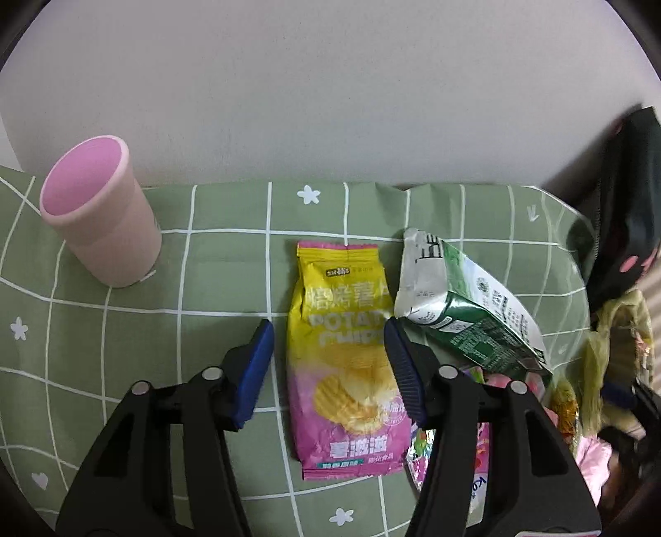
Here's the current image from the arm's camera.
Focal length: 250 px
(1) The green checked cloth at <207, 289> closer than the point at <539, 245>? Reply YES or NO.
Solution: YES
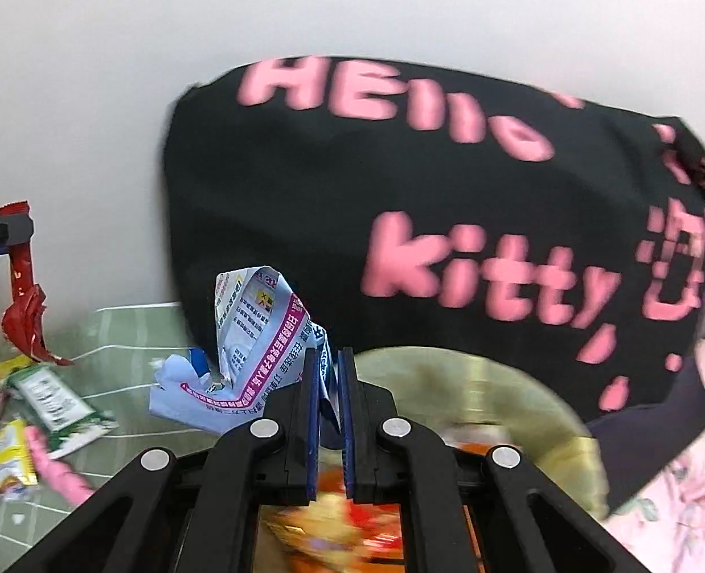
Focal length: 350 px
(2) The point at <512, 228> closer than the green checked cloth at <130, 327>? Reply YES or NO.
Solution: YES
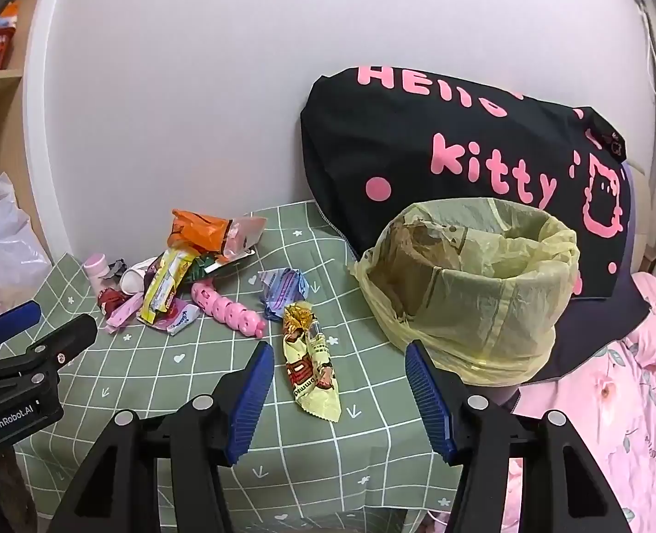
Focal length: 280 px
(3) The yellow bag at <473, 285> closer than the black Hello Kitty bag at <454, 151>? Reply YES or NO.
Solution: YES
